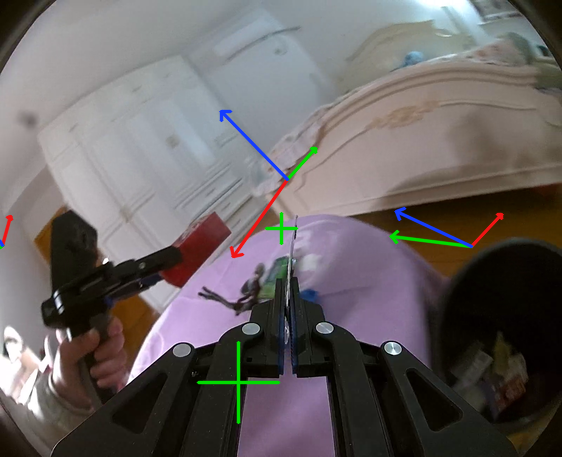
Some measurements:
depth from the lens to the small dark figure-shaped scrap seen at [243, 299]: 0.3 m
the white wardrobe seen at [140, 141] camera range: 1.8 m
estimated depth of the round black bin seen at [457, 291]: 0.2 m
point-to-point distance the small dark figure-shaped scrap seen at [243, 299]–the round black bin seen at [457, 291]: 0.3 m
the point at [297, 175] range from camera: 1.2 m
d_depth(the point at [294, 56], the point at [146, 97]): 0.4 m
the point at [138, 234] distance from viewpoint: 1.8 m
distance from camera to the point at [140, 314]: 2.4 m
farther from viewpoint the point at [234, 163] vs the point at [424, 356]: The point at [234, 163]
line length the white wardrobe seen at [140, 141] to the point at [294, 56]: 2.3 m
